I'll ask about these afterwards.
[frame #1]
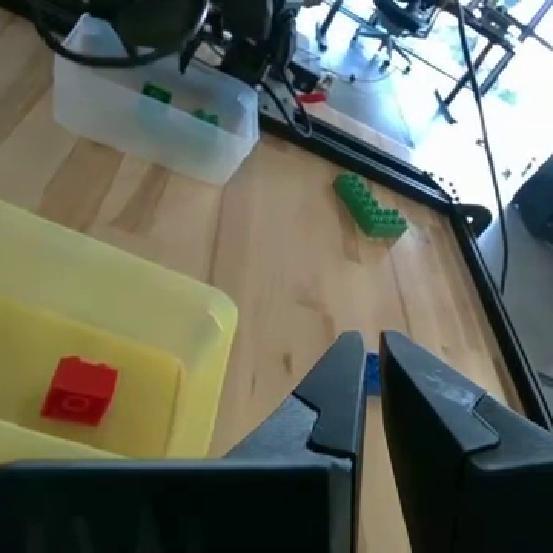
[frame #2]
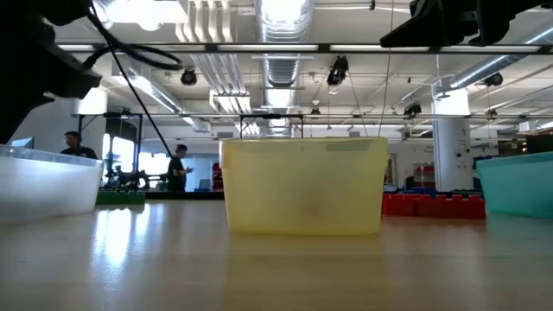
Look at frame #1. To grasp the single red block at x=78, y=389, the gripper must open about 3.1 centimeters.
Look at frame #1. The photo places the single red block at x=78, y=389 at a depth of 26.8 centimeters.
